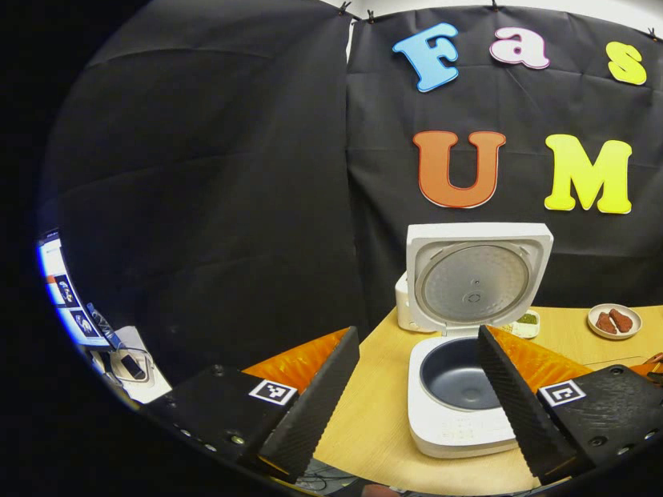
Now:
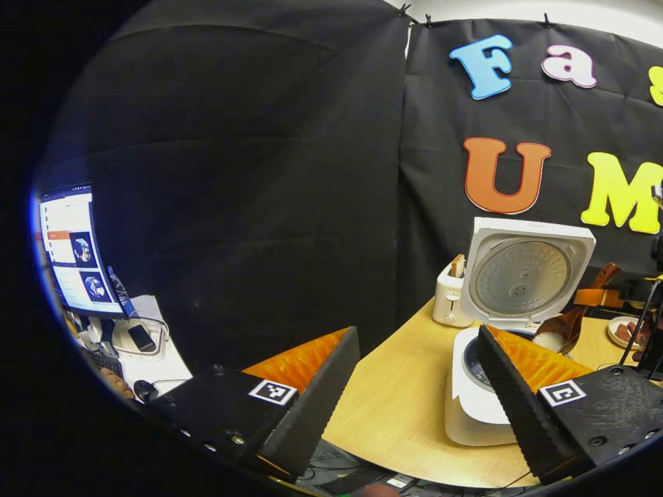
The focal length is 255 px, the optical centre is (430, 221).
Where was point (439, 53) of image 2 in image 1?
[382, 48]
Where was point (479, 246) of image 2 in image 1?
[416, 257]
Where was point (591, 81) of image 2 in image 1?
[543, 61]
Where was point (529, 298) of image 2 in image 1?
[487, 304]
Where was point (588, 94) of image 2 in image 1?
[542, 74]
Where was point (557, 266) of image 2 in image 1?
[512, 269]
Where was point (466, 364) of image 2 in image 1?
[423, 378]
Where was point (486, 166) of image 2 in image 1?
[439, 160]
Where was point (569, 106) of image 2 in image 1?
[522, 90]
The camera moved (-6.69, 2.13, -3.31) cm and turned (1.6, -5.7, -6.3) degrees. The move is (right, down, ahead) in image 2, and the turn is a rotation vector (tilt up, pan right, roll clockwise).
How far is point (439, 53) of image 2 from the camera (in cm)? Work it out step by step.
Same point in image 1: (382, 48)
Lens distortion: too large to triangulate
Estimated depth ≈ 87.7 cm
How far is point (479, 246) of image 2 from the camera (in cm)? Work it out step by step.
Same point in image 1: (416, 257)
Lens distortion: small
Without the rotation = (416, 257) rotated by (-1.6, 5.7, 6.3) degrees = (437, 264)
Shift in x = 437 − 479 = -42 px
Pixels from centre = 437 − 430 = 7 px
Depth = (focal length × move right − pixels from centre × move ahead) ÷ shift = (255 × (-6.69) − 7 × (-3.31)) ÷ (-42) = (-1705.95 − (-23.17)) ÷ (-42) = -1682.78 ÷ (-42) = 40.1 cm
